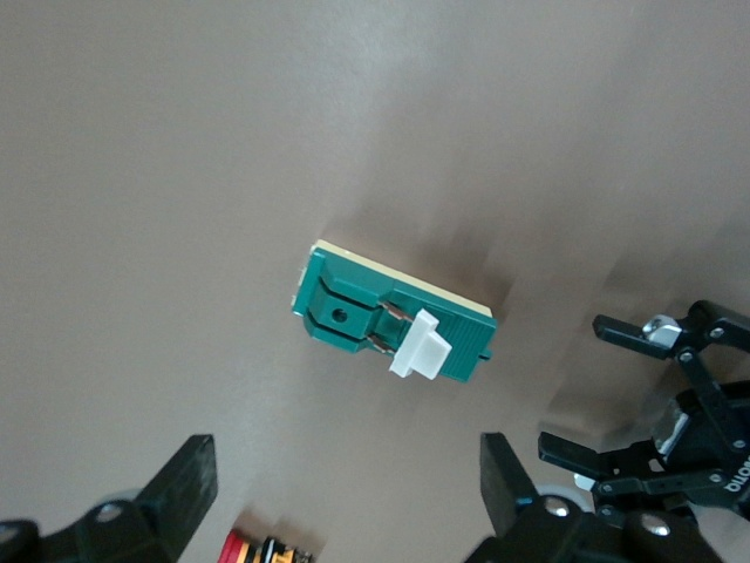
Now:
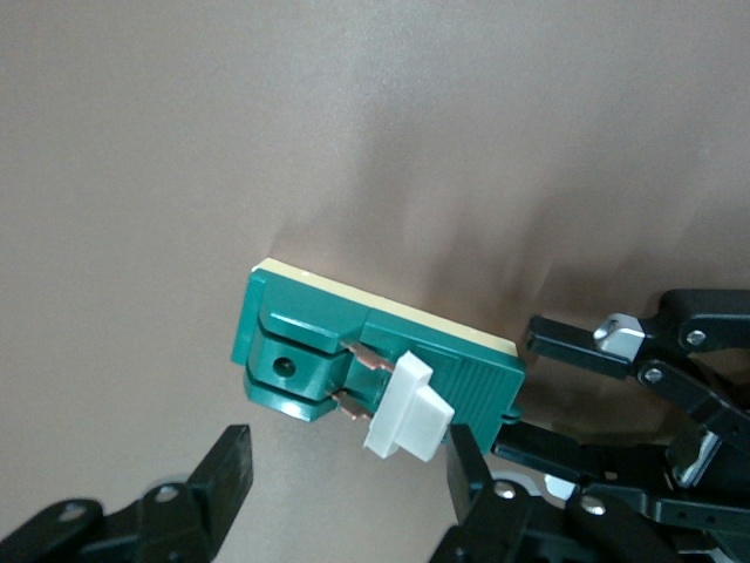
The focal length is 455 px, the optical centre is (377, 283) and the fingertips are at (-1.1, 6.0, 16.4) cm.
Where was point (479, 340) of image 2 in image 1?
[466, 305]
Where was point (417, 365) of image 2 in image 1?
[429, 317]
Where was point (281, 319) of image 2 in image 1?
[342, 282]
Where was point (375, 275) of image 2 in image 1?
[397, 256]
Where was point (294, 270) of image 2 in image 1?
[340, 249]
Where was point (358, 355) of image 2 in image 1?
[388, 310]
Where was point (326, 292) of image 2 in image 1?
[363, 266]
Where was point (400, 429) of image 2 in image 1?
[415, 358]
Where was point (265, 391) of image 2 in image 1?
[323, 331]
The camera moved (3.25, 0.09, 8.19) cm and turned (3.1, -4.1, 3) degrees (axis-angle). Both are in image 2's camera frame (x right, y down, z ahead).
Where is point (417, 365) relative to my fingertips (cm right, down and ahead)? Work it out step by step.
In image 1: (429, 317)
Lens distortion: small
Corrected for the turn = (429, 317) rotated by (-3.1, 4.1, -3) degrees = (465, 339)
Parallax in x = 465 - 417 = 48 px
Pixels from centre = 465 - 377 = 88 px
Depth = (focal length * move right - pixels from centre * move ahead) / parallax = (455 * 3.25 - 88 * 8.19) / 48 = (1478.75 - 720.72) / 48 = 758.03 / 48 = 15.8 cm
Right of the camera = (x - centre x) * depth / focal length = (417 - 377) * 15.8 / 455 = 1.4 cm
Down from the camera = (y - centre y) * depth / focal length = (365 - 283) * 15.8 / 455 = 2.8 cm
Offset = (right, down, depth) - fingertips = (1.4, 2.8, 15.8) - (-1.1, 6.0, 16.4) = (2.5, -3.2, -0.6) cm
Would closing now pinch that exact spot? no
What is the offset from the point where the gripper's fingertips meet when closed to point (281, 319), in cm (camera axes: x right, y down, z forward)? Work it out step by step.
In image 1: (342, 282)
Lens distortion: small
Corrected for the turn = (342, 282) rotated by (-3.1, 4.1, -3) degrees = (375, 308)
Parallax in x = 375 - 281 = 94 px
Pixels from centre = 375 - 377 = -2 px
Depth = (focal length * move right - pixels from centre * move ahead) / parallax = (455 * 3.25 - (-2) * 8.19) / 94 = (1478.75 - (-16.38)) / 94 = 1495.13 / 94 = 15.9 cm
Right of the camera = (x - centre x) * depth / focal length = (281 - 377) * 15.9 / 455 = -3.4 cm
Down from the camera = (y - centre y) * depth / focal length = (319 - 283) * 15.9 / 455 = 1.3 cm
Offset = (right, down, depth) - fingertips = (-3.4, 1.3, 15.9) - (-1.1, 6.0, 16.4) = (-2.3, -4.7, -0.5) cm
Would closing now pinch that exact spot? no
